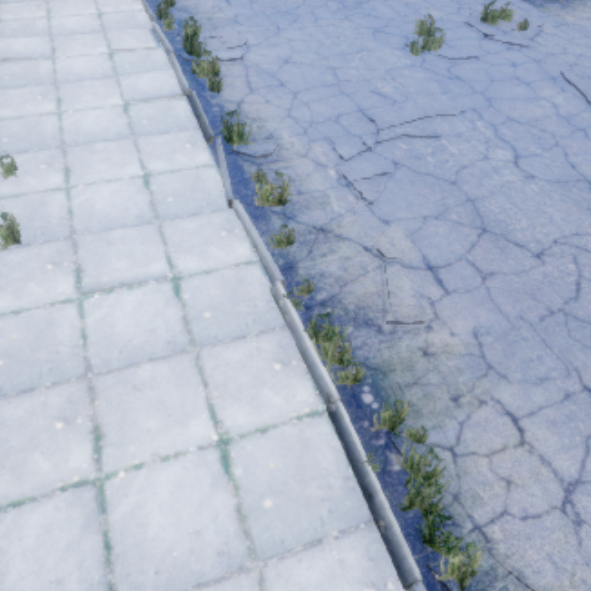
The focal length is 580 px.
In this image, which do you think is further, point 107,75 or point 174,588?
point 107,75

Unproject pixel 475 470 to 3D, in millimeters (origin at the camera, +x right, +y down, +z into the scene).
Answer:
(1514, 1408, 5280)

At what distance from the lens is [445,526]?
4.91 metres

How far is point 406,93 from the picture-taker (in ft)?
32.0

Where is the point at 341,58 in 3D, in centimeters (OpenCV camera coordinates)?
(89, -457, 1053)

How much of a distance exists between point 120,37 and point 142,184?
477 centimetres

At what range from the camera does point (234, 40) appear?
10.6 metres

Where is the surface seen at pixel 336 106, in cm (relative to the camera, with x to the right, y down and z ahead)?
(68, -320, 929)

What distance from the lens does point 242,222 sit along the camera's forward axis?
7106 mm

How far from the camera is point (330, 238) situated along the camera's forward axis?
7.10 metres

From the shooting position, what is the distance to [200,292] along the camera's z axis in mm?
6362

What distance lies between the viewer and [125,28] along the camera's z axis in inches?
428

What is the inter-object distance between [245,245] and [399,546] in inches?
140

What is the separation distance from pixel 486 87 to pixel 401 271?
529cm

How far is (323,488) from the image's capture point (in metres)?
5.08

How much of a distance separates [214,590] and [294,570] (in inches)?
23.0

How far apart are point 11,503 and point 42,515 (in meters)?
0.30

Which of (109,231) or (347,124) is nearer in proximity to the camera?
(109,231)

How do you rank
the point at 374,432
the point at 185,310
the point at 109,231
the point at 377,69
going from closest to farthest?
the point at 374,432 < the point at 185,310 < the point at 109,231 < the point at 377,69

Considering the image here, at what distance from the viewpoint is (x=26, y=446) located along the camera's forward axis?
5.10 meters

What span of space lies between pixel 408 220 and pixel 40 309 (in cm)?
446

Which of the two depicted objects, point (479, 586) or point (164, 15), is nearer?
point (479, 586)

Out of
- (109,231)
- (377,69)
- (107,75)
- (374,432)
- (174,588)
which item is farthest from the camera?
(377,69)
